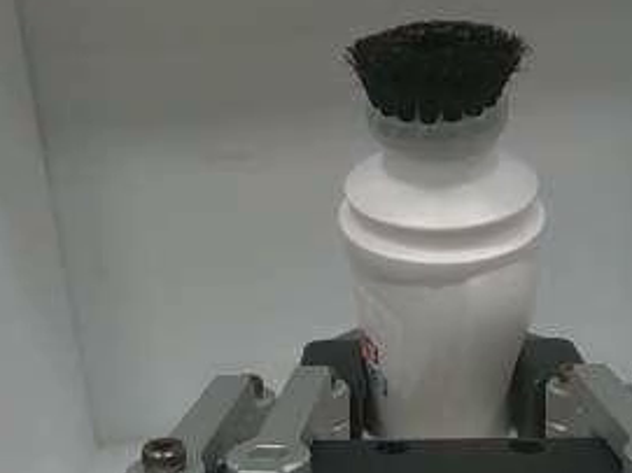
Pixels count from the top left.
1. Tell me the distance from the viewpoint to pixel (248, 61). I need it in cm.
approx. 33.6 cm
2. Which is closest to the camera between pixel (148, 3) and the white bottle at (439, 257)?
the white bottle at (439, 257)
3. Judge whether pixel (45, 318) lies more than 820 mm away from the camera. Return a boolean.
false
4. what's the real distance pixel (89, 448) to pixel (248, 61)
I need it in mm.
approx. 160 mm
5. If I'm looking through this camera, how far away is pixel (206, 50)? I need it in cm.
approx. 33.5 cm
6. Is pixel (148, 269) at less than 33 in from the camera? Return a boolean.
true
